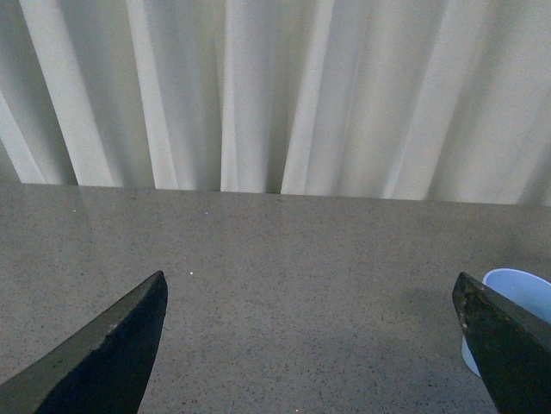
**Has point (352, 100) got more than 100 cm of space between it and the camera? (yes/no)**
no

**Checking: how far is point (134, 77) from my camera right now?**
approximately 57 cm

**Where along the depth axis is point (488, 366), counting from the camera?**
approximately 9 cm

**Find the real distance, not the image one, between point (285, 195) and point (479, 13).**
approximately 42 cm

